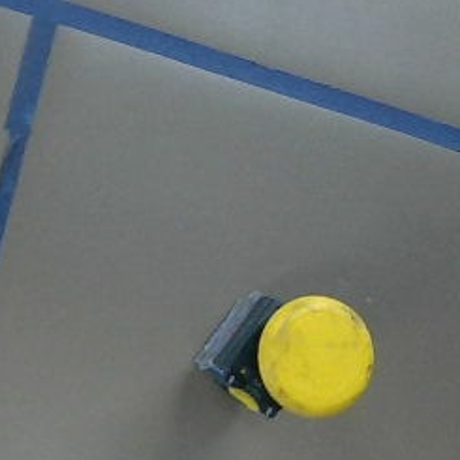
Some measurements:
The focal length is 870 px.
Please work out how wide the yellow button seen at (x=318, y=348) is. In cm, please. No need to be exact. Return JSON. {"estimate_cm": 4}
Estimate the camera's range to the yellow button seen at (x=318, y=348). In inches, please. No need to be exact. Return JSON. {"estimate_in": 11}
